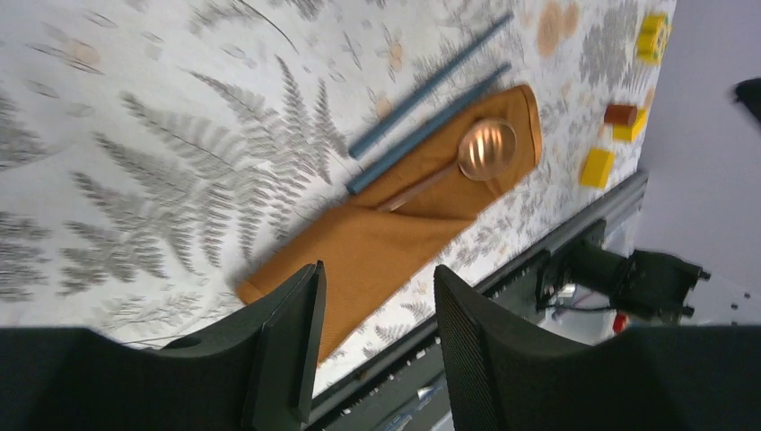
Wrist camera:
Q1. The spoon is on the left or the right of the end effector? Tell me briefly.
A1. To center on the spoon, the arm must translate right.

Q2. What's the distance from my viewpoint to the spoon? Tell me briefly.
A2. In this image, the depth of the spoon is roughly 0.304 m.

